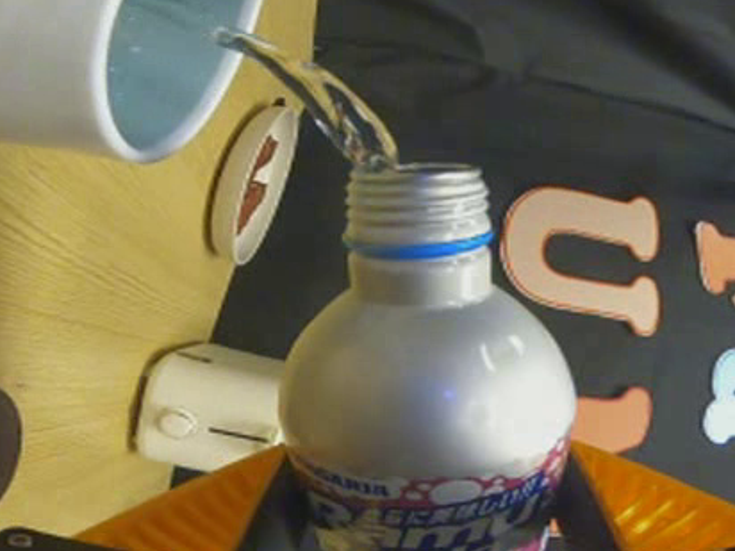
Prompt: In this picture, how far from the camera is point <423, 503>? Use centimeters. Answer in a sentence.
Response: From the viewpoint of this photo, point <423, 503> is 10.7 centimetres away.

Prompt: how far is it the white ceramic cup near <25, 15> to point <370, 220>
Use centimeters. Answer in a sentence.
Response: The Euclidean distance from the white ceramic cup near <25, 15> to point <370, 220> measures 7.6 centimetres.

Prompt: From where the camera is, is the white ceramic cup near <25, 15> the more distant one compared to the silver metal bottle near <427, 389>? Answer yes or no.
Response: no

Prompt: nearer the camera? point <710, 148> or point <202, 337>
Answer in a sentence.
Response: When point <710, 148> and point <202, 337> are compared by distance to the camera, the closer is point <202, 337>.

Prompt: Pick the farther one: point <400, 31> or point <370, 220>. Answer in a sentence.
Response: From the camera's viewpoint, the farther of point <400, 31> and point <370, 220> is point <400, 31>.

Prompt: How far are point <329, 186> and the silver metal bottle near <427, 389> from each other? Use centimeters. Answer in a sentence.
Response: The distance from point <329, 186> to the silver metal bottle near <427, 389> is 80.5 centimetres.

